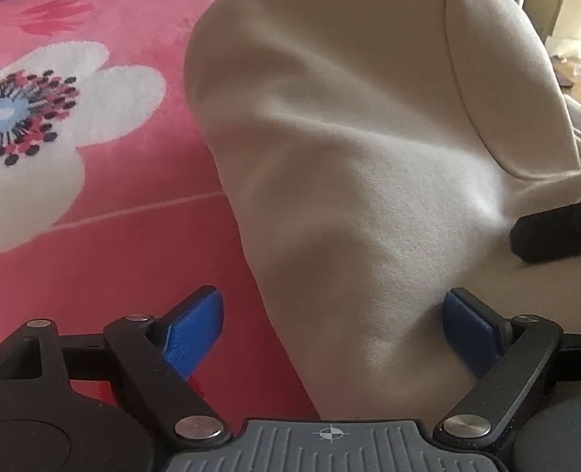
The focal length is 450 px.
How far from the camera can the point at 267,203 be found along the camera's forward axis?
0.166m

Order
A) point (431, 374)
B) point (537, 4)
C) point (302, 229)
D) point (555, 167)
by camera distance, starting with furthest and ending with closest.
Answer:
point (537, 4)
point (555, 167)
point (302, 229)
point (431, 374)

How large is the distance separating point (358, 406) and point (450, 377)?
29 millimetres

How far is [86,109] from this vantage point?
286mm

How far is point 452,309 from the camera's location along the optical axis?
0.132 metres

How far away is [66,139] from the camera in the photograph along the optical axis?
10.40 inches

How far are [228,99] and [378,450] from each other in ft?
0.507

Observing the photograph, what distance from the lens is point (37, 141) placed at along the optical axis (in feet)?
0.861

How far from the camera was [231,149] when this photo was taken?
181mm

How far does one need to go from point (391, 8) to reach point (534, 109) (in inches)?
3.17

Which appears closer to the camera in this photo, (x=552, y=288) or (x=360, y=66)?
(x=552, y=288)

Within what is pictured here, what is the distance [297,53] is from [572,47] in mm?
1968

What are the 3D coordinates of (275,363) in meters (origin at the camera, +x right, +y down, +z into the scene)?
(-0.006, 0.051, 0.178)

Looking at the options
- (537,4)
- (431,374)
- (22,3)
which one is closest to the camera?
(431,374)

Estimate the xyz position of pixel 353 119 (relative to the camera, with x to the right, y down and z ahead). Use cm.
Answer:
(2.4, -4.4, 16.8)

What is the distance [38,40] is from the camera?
0.363 meters

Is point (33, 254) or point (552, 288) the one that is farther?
point (33, 254)

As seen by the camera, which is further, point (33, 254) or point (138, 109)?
point (138, 109)

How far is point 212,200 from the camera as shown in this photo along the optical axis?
9.30 inches

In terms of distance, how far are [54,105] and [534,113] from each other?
12.11 inches

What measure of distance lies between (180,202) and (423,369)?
153 millimetres

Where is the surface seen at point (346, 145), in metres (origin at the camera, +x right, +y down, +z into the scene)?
(0.020, -0.032, 0.157)

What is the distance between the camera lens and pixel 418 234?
14.9 centimetres
